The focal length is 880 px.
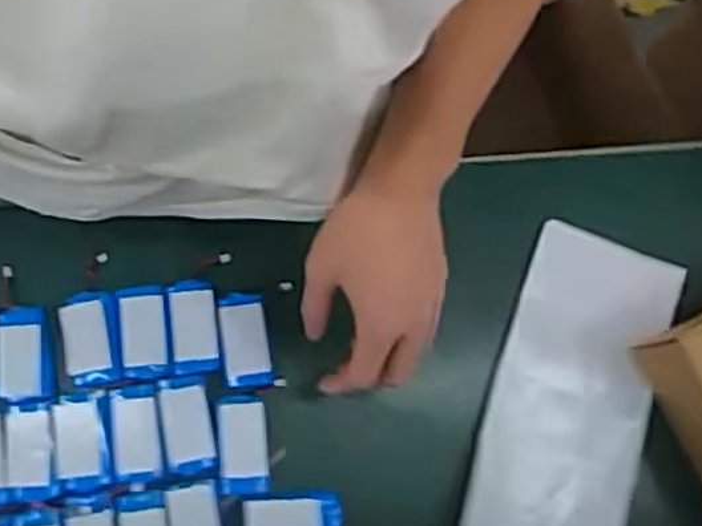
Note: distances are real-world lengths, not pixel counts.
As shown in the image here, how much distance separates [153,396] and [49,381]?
0.249ft

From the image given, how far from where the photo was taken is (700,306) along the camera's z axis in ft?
2.33

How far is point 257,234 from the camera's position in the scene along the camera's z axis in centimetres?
67.7

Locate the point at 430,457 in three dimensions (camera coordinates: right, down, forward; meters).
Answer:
(0.050, 0.138, 0.667)

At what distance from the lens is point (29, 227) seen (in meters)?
0.65

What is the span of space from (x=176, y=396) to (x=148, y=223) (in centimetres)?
13.4

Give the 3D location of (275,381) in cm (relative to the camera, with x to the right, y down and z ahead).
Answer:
(-5.9, 8.5, 65.0)

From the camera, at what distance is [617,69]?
3.547ft

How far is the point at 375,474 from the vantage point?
0.66m

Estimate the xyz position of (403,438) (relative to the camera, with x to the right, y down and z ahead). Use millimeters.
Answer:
(32, 127, 673)

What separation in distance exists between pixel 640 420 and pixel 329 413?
8.79 inches

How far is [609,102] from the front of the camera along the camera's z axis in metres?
1.07

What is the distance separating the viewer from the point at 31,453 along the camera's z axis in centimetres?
60.4

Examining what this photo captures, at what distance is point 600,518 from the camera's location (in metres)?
0.68

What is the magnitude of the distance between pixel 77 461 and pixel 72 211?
196 millimetres

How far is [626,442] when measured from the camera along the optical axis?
69.5 centimetres
